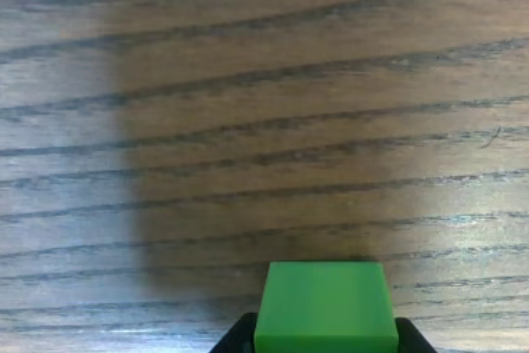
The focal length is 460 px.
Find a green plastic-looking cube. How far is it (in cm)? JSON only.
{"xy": [327, 339], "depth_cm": 8.1}
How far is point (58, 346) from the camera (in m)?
0.12
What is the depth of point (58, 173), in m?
0.10
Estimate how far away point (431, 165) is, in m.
0.10
